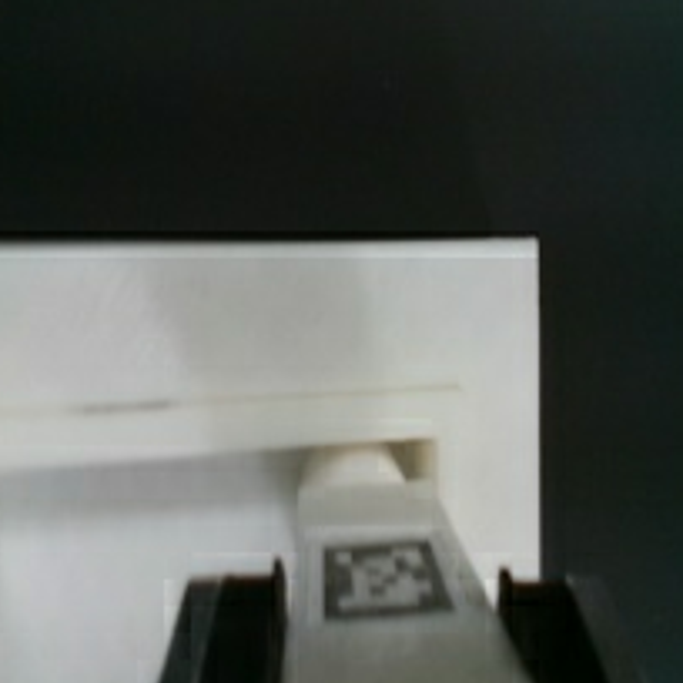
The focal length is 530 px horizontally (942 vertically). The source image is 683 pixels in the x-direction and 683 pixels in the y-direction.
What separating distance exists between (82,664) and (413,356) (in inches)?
4.11

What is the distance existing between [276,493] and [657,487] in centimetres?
12.2

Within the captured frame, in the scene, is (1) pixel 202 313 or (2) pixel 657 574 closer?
(1) pixel 202 313

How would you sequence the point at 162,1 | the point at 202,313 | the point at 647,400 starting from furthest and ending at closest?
the point at 647,400 > the point at 162,1 > the point at 202,313

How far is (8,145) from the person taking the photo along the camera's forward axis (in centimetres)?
14.1

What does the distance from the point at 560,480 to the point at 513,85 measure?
0.070 metres

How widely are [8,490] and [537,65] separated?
16.3 cm

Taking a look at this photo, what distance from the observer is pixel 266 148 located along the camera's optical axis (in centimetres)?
14.8

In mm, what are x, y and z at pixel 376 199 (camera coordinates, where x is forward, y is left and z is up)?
(153, -10, 23)

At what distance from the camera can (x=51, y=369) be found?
12.0 cm

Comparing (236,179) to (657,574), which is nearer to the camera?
(236,179)

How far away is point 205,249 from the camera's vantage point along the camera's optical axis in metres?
0.123

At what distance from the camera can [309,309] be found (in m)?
0.125

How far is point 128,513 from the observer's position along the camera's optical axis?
0.489 ft

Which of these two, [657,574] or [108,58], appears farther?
[657,574]

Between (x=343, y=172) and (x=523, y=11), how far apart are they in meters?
0.060

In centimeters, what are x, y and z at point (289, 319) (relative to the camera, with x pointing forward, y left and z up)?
(12.5, 1.2, 0.3)

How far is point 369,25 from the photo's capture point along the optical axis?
149mm

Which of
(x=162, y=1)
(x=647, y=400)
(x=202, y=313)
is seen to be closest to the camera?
(x=202, y=313)

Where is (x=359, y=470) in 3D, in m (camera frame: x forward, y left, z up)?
(0.131, -0.005, -0.018)

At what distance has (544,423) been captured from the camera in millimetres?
163

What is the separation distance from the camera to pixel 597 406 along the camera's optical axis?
0.541 ft
